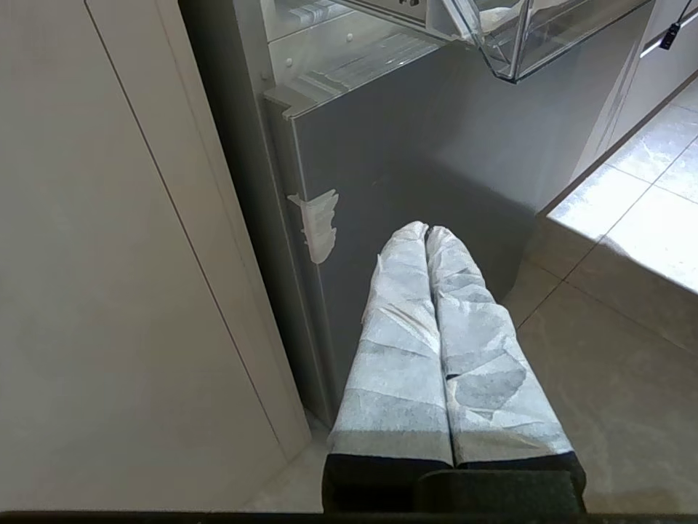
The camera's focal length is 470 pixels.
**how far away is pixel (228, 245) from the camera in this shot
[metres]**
About 0.596 metres

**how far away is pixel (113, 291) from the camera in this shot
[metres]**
About 0.518 metres

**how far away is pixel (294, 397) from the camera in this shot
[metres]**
About 0.915 metres

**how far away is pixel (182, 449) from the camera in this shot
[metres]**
About 0.752 metres

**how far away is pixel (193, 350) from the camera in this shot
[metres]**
About 0.649 metres

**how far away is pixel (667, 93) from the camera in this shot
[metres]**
About 1.893 metres

